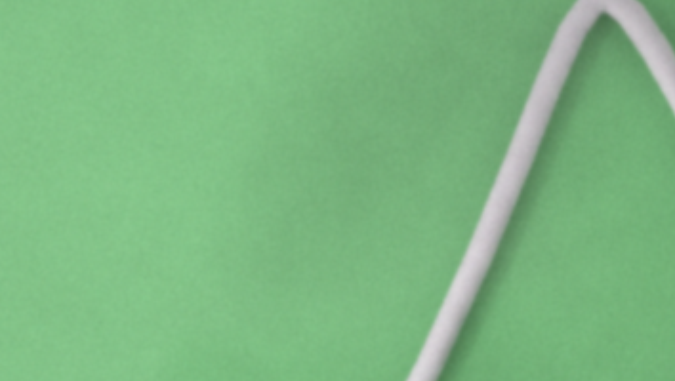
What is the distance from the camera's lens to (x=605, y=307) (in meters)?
0.129

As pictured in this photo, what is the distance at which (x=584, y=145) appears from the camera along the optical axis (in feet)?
0.425

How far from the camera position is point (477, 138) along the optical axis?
0.436 feet

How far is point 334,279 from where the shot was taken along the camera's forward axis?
0.138 meters

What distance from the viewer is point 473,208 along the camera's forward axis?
5.24 inches

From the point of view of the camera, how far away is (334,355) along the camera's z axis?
138 mm

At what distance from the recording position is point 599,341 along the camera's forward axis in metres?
0.130

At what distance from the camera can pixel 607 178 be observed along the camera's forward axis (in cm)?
12.9

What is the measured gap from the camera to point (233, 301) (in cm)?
14.1
